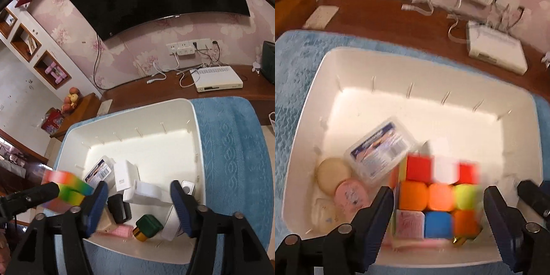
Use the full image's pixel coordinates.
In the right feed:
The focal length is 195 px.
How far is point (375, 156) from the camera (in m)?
0.233
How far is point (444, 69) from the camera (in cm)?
25.1
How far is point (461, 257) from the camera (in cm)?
19.7
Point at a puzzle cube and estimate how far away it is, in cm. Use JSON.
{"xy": [436, 201], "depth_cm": 20.3}
